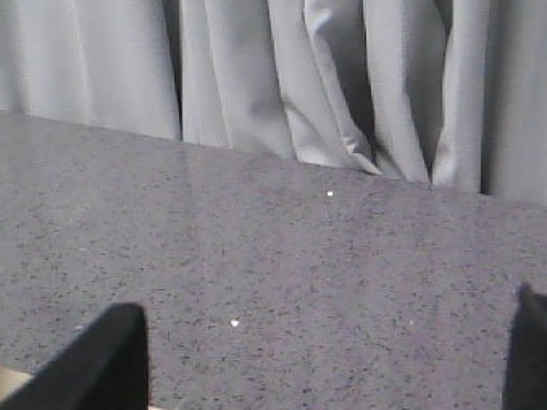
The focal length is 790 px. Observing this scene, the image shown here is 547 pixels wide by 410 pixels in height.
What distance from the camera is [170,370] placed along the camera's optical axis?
1.497 feet

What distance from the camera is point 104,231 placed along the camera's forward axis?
60.5cm

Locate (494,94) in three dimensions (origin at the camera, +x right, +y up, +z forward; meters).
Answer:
(0.175, 0.087, 0.610)

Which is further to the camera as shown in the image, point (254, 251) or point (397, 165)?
point (397, 165)

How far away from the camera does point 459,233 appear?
0.57 metres

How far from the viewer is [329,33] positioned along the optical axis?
0.61 m

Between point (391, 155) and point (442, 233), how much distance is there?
107mm

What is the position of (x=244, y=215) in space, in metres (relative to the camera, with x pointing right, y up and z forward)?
(-0.022, -0.008, 0.615)

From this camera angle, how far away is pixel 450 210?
606 mm

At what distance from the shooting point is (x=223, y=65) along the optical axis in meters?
0.68

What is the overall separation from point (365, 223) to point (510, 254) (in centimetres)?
11.0

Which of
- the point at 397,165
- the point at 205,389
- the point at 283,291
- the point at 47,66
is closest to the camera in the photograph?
the point at 205,389

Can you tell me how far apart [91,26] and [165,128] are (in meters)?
0.12

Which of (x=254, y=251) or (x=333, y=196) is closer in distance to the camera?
(x=254, y=251)

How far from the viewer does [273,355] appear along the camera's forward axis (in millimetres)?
461

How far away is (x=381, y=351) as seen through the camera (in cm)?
46.0

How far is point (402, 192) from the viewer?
2.082 ft

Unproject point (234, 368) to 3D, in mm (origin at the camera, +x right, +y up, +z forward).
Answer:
(-21, -91, 453)

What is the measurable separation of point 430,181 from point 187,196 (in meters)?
0.20

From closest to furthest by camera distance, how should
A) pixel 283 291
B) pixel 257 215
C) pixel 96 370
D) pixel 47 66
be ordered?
pixel 96 370 < pixel 283 291 < pixel 257 215 < pixel 47 66

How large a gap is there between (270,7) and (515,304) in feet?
1.02

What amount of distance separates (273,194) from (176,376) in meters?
0.22
